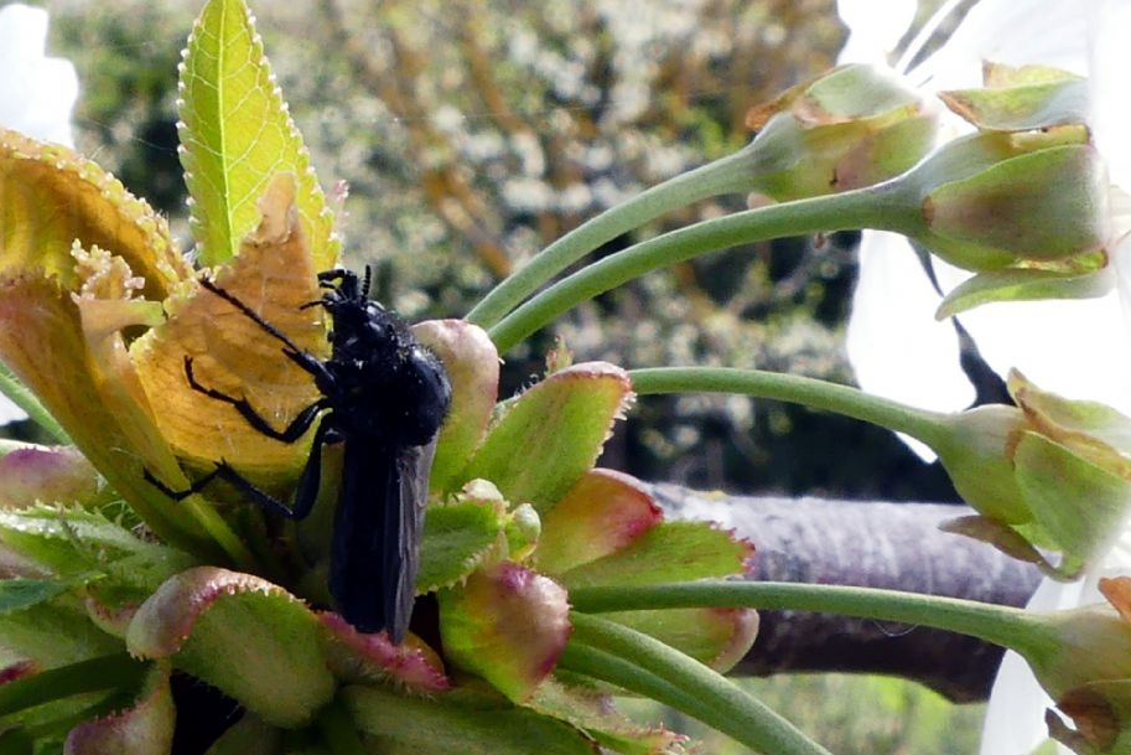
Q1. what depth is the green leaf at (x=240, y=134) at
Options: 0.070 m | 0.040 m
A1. 0.070 m

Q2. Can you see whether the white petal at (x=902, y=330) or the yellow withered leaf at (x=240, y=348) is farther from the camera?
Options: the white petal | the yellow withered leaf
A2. the white petal

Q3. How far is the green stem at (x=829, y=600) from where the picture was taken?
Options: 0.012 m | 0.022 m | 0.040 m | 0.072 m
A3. 0.072 m

